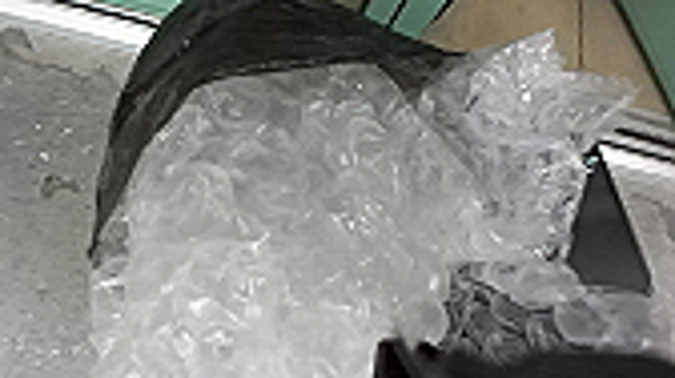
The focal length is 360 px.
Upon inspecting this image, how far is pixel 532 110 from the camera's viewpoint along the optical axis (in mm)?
190

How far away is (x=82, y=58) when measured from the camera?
0.682m

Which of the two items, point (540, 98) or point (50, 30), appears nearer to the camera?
point (540, 98)

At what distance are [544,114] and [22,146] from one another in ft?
2.374

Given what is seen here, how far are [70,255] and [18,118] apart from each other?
243 mm

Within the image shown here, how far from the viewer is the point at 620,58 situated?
1040mm

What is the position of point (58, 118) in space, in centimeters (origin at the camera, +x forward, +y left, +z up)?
(62.2, 47.4, 12.1)

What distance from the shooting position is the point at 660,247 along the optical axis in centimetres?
94.9

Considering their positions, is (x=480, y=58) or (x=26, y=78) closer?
(x=480, y=58)

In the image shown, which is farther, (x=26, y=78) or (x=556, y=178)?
(x=26, y=78)

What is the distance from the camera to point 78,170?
2.007 ft

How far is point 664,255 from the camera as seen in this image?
3.082ft

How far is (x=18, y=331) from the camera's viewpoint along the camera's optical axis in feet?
1.656

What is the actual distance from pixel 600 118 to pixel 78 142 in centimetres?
72.4

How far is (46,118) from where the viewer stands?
61.3 cm

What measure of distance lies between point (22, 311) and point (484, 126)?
2.107 ft

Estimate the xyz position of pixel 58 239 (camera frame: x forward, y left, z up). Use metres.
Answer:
(0.563, 0.429, -0.076)

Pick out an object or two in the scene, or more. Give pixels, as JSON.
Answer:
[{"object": "trash bag", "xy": [271, 191]}]
